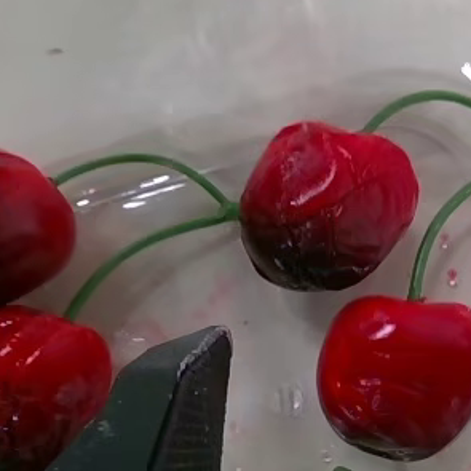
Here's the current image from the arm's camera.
Cropping slivers off the image's upper edge, which object is lost sooner, the glossy round cherry at (26, 380) or the red cherry at (331, 192)? Answer in JSON.
Answer:
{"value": "the red cherry"}
If this photo were rotated a full 360 degrees, would the glossy round cherry at (26, 380) end up to the left or right of the red cherry at (331, 192)? Answer in JSON.
Answer:
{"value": "left"}
